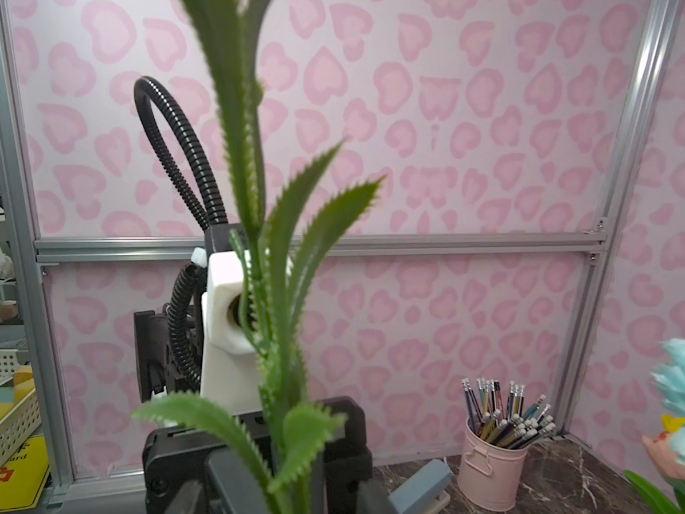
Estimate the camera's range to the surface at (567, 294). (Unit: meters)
Approx. 0.882m.

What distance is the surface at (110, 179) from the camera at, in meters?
Approx. 0.534m.

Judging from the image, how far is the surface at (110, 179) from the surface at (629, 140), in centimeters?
Approx. 89.6cm.

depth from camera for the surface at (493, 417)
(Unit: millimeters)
Approx. 640mm.

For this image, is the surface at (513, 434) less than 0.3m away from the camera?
No.

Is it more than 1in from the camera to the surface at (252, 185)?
Yes.

